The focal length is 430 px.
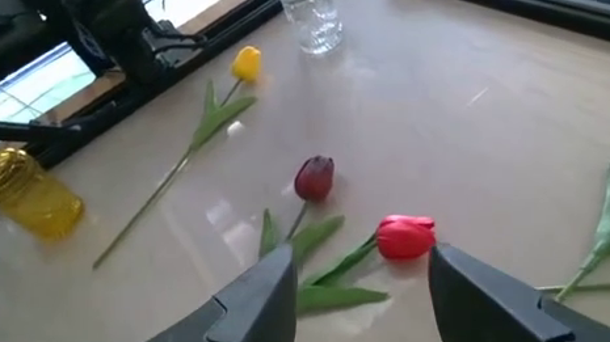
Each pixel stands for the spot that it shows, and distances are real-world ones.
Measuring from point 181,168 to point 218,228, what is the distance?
122mm

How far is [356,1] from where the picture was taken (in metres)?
0.632

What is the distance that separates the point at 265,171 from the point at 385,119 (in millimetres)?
137

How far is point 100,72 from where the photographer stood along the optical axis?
0.766 m

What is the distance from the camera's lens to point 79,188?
563 mm

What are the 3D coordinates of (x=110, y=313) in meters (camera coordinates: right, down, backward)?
(-0.181, 0.134, -0.403)

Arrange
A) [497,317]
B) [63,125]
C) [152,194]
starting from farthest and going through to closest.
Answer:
[63,125]
[152,194]
[497,317]

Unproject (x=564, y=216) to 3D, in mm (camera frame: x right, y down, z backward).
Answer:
(196, 34, -306)

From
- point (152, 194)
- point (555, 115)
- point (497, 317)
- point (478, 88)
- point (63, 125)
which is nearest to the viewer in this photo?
point (497, 317)

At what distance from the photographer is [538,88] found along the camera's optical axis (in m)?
0.400

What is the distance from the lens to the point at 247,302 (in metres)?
0.071

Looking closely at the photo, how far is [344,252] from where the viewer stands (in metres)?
0.356

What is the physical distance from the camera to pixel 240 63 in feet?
1.862

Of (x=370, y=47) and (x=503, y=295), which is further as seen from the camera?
(x=370, y=47)

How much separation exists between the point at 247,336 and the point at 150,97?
0.642 metres

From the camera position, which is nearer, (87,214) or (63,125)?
(87,214)

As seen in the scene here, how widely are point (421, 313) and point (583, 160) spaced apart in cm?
18.4

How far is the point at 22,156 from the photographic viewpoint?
1.547 feet

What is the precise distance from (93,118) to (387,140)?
43.2 centimetres

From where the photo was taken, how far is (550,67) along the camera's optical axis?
41.2 centimetres

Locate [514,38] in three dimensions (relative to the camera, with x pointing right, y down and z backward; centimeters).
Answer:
(23.2, -14.6, -45.9)

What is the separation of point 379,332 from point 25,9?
3.265 ft

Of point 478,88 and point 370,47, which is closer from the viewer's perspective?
point 478,88
